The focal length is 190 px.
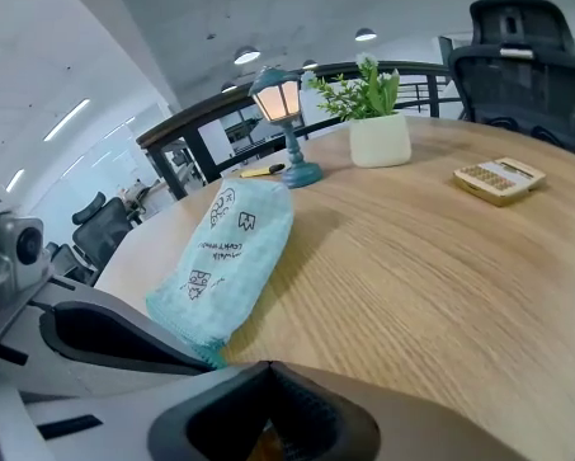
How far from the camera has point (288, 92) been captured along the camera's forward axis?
0.252 meters

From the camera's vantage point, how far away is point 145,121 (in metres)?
3.346

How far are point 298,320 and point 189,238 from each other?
0.255m

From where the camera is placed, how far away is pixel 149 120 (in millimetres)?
3380

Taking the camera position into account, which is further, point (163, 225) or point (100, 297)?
point (163, 225)

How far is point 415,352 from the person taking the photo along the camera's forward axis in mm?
81

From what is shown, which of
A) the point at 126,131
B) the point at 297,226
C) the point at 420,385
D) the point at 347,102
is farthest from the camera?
the point at 126,131

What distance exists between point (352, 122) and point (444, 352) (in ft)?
1.071

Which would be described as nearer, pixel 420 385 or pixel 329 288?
pixel 420 385

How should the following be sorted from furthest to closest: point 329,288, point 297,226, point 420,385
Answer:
point 297,226 > point 329,288 > point 420,385

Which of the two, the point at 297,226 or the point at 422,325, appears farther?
the point at 297,226

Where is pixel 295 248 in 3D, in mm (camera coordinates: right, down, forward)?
(8, 18, 191)

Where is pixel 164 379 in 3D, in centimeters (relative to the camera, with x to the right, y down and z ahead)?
(-5.8, 6.7, 6.2)

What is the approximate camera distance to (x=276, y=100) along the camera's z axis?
0.257 metres

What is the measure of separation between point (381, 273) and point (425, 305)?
0.039m

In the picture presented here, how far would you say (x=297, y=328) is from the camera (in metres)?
0.117

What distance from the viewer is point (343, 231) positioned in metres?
0.189

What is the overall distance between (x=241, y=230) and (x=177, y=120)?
648 mm

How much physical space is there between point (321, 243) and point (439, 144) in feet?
1.230

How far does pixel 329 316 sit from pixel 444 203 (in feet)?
0.581

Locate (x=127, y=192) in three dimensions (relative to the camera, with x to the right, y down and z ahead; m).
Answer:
(-1.407, -0.398, 1.419)

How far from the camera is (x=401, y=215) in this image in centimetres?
18.4

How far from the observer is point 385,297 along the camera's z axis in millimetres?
116
